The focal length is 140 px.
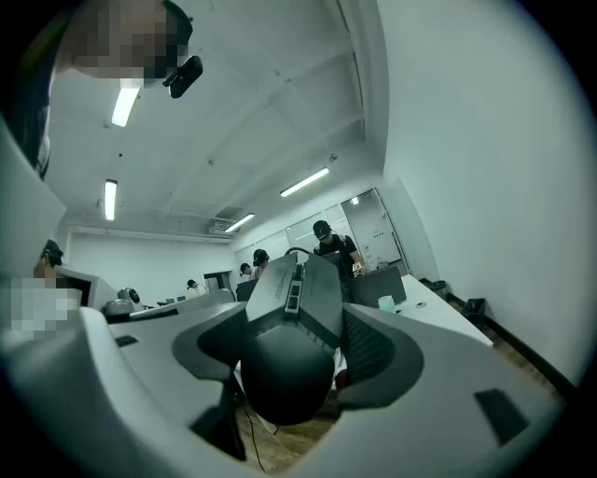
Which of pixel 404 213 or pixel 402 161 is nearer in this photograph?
pixel 402 161

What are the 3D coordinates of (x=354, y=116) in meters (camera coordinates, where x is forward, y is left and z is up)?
(2.114, -1.096, 2.294)

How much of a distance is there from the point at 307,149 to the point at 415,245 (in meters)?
3.033

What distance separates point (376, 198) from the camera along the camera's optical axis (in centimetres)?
297.9

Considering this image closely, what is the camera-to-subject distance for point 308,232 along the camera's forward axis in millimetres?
3530

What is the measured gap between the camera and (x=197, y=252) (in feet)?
12.928

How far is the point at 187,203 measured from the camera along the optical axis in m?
3.128

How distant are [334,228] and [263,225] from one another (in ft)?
6.950

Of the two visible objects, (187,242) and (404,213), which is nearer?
(404,213)

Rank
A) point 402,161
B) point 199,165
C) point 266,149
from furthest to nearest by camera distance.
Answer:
point 266,149
point 199,165
point 402,161

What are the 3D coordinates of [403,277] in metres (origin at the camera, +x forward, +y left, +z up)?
(1.161, -1.032, -0.410)

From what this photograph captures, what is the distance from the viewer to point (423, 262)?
83.57 inches

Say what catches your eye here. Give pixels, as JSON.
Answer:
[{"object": "mouse", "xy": [290, 374]}]

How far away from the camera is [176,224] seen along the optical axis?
3.451 meters

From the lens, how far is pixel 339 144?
2983 mm

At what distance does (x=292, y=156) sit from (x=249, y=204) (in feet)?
7.615

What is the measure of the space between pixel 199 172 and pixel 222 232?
248.6 cm

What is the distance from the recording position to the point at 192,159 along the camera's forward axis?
6.640 feet
